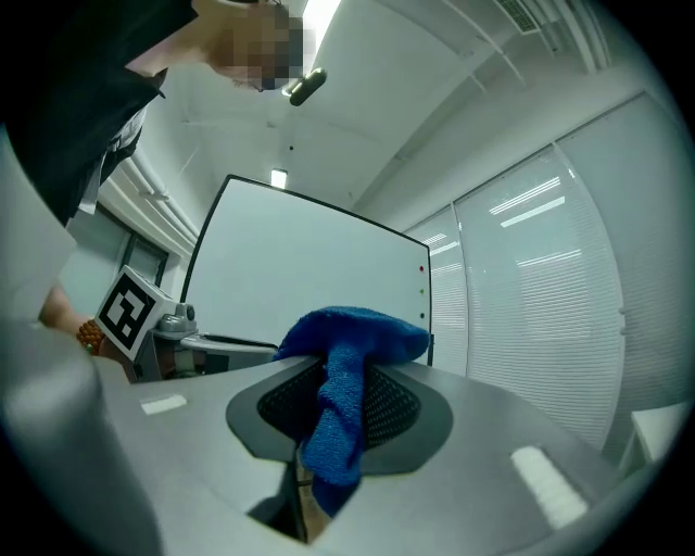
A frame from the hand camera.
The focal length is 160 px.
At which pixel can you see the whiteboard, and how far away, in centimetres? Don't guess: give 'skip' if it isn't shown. [304, 270], 64.8cm
